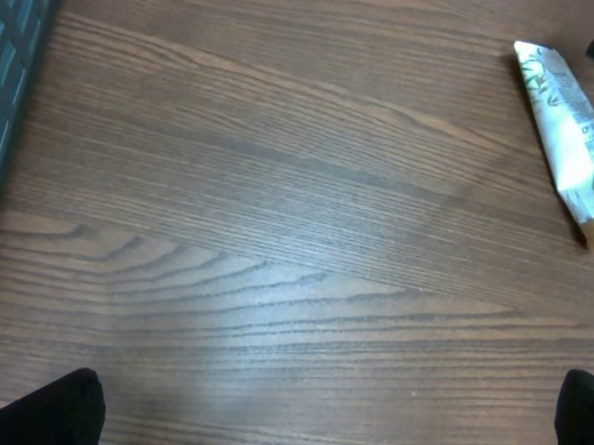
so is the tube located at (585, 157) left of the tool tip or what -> No.
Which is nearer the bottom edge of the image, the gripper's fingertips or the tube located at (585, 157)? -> The gripper's fingertips.
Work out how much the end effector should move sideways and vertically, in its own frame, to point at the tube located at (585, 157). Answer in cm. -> 23.2 cm right, 2.9 cm down.
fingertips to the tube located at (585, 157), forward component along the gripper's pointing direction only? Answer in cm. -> 30.4 cm forward.
